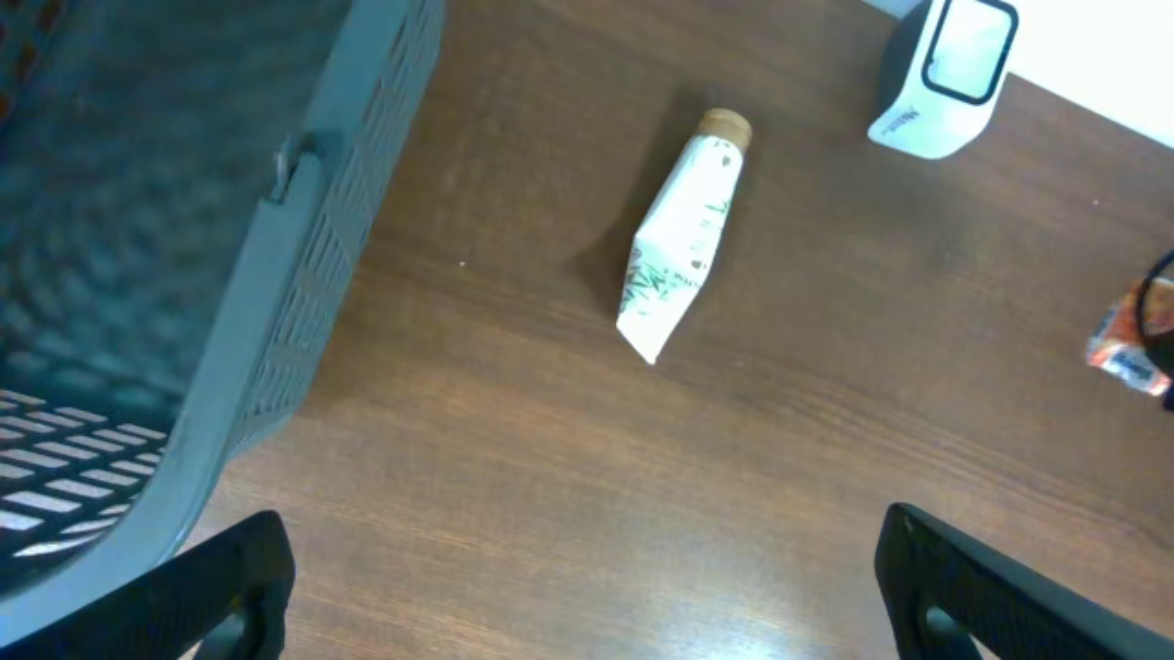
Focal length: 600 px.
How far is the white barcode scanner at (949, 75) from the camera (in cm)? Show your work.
True span ≈ 10.4 cm
Edge pixels: (883, 60), (1000, 88)
Apparent span = sqrt((1000 - 883)^2 + (88 - 60)^2) = 120 px
Distance = focal length * true span / apparent span = 600 * 10.4 / 120 = 52.0 cm
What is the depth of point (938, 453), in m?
0.546
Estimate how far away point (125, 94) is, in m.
0.436
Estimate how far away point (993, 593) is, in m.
0.070
